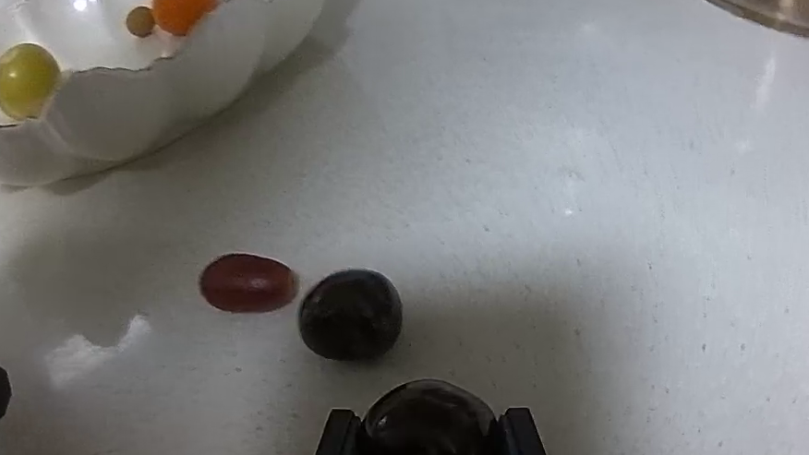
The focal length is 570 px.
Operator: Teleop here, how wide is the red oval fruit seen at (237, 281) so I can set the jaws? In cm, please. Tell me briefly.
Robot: Close to 1.9 cm.
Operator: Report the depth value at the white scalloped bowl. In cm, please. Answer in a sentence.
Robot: Its depth is about 18.7 cm.
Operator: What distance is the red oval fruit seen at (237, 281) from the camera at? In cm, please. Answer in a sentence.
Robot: I'd say 17.3 cm.
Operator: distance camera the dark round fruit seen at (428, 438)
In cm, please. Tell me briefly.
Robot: 10.7 cm from the camera.
